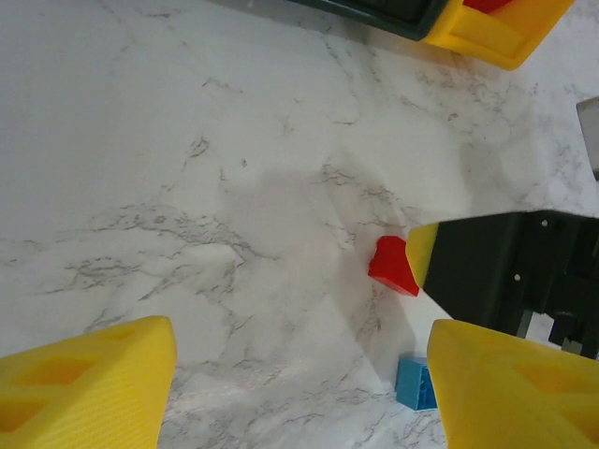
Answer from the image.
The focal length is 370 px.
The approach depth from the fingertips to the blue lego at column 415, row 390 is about 4 inches.
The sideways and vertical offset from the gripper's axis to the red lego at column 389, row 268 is 2 inches right and 3 inches down.
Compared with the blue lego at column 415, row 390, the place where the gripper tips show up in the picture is higher.
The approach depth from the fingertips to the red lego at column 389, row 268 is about 5 inches.
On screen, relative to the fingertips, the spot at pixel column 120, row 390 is lower.
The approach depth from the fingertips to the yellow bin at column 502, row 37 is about 10 inches.
